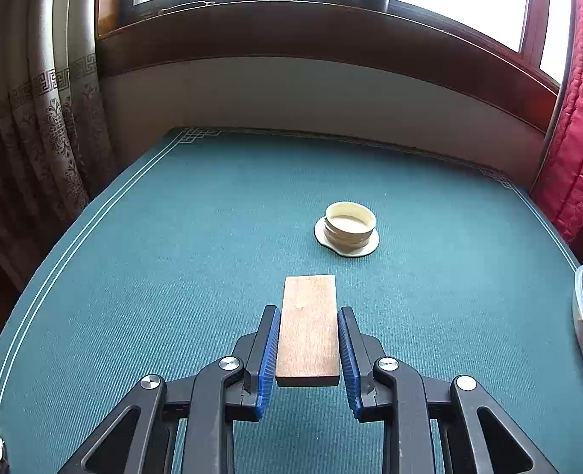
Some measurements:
How much further away from here is the spot at column 219, row 201 than the spot at column 207, row 345 (inches)? A rough figure will do. Answer in a sentence.
In this image, the spot at column 219, row 201 is behind the spot at column 207, row 345 by roughly 5 in.

Where along the depth axis is the spot at column 297, row 407, counting from the camera (inches)? A rough figure will do. Answer in a sentence.
The camera's distance to the spot at column 297, row 407 comes out to 5 in.

How far is the spot at column 447, row 167 from me, looking through this camera (inches)? A rough figure will do. Answer in a sentence.
The distance between the lens and the spot at column 447, row 167 is 17 in.

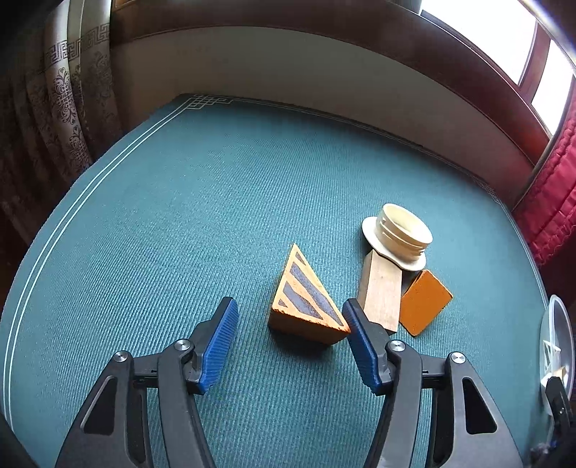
Where along the depth axis is the spot at column 391, row 277, counting from the camera (inches)? A rough figure will do. Answer in a sentence.
The camera's distance to the spot at column 391, row 277 comes out to 6 in.

How far is the spot at column 112, row 194 from me, looking through this camera (inches)? A rough figure will do. Answer in a sentence.
The distance between the lens and the spot at column 112, row 194 is 6 in.

